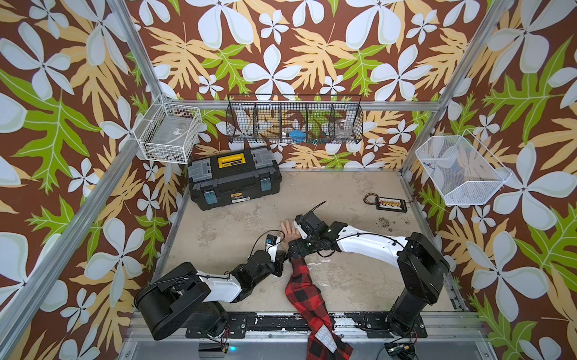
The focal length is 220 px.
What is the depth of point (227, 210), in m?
1.07
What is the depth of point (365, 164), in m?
1.25
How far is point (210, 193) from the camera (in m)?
0.96
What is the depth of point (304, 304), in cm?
76.3
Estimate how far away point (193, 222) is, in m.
1.02
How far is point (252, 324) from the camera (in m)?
0.76
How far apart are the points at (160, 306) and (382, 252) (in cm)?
49.1
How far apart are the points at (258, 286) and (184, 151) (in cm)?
57.2
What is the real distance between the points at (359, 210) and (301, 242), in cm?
42.2
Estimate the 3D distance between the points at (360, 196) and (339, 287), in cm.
47.5
